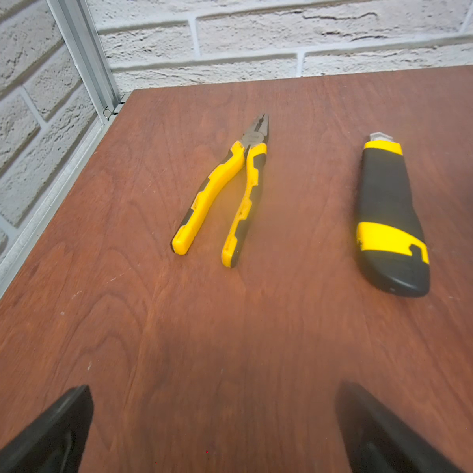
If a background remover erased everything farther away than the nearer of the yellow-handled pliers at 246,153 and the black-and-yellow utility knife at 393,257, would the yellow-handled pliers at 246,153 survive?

No

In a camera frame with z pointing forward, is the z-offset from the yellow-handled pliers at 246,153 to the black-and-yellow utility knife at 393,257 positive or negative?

Negative

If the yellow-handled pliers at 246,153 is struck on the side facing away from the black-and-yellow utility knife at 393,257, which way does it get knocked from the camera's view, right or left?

Right

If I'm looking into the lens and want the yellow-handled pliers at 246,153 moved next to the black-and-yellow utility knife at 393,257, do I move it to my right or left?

Left

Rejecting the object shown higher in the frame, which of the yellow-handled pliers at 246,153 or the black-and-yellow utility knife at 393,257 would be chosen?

The black-and-yellow utility knife

